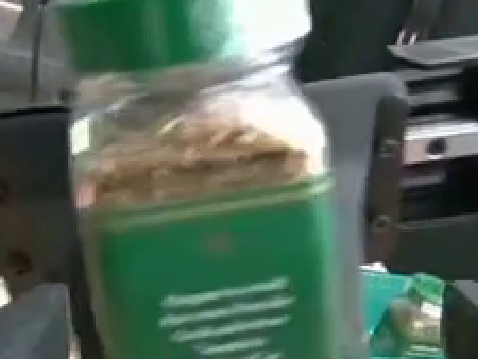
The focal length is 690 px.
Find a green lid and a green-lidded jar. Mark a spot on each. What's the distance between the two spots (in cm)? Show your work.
Green lid: pixel (222, 11), depth ≈ 10.7 cm
Green-lidded jar: pixel (205, 181), depth ≈ 11.0 cm
Offset across the image ≈ 2.7 cm
Depth offset = 11.0 - 10.7 = 0.3 cm
Straight-line distance = √(offset across the image² + depth offset²) = √(2.7² + 0.3²) = 2.7 cm
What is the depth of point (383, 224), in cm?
19.1
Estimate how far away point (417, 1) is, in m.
1.154
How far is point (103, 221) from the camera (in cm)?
11.2
